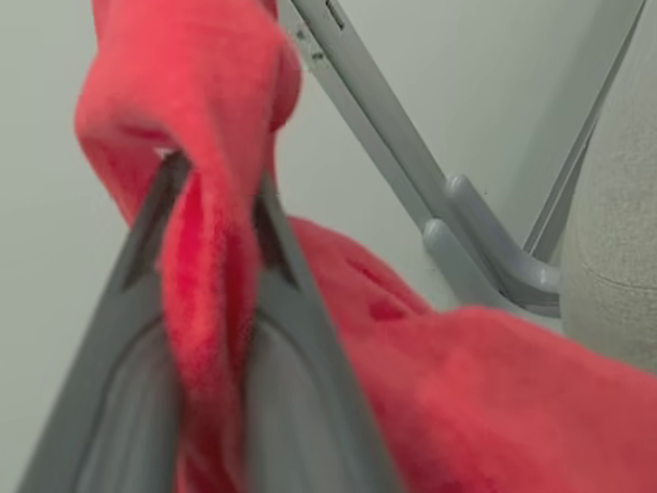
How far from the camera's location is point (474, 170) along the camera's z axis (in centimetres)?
94.0

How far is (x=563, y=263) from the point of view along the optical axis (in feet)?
2.07

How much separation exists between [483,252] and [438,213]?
0.08m

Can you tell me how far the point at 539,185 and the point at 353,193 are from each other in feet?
1.17

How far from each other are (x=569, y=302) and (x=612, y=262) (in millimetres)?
53

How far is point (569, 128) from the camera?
1102 mm

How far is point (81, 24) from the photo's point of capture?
555mm

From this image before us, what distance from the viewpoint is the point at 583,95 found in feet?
3.72

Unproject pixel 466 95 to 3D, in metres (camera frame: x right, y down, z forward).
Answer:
(0.165, -0.183, 0.932)

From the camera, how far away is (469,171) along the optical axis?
0.94 metres

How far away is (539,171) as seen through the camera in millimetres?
1047

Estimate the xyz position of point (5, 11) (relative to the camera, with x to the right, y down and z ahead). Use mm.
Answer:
(-235, -171, 508)

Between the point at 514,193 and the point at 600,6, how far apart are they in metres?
0.38

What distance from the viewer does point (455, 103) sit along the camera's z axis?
0.92m

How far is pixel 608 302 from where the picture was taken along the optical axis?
22.68 inches

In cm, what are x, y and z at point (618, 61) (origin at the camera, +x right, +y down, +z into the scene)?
(44.1, -28.7, 121.9)
